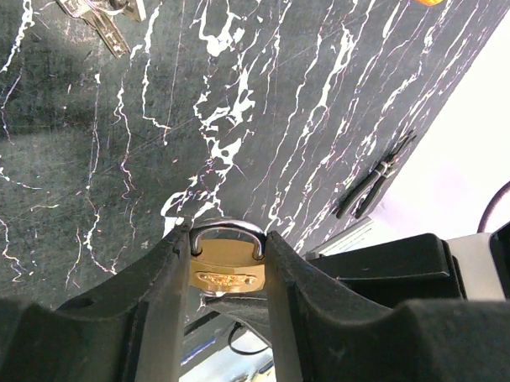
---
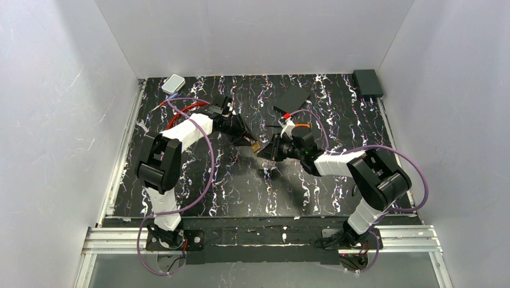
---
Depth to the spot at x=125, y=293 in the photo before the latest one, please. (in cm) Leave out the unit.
7.9

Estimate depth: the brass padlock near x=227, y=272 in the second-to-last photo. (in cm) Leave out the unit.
15.0

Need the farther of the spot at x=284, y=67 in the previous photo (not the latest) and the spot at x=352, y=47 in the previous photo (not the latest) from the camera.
spot at x=352, y=47 in the previous photo (not the latest)

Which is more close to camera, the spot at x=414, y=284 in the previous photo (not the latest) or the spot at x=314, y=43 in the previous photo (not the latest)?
spot at x=414, y=284 in the previous photo (not the latest)

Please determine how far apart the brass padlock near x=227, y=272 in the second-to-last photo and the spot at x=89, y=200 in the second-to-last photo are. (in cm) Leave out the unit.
8.9

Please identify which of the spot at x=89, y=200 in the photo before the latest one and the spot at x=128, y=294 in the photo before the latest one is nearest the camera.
spot at x=128, y=294 in the photo before the latest one

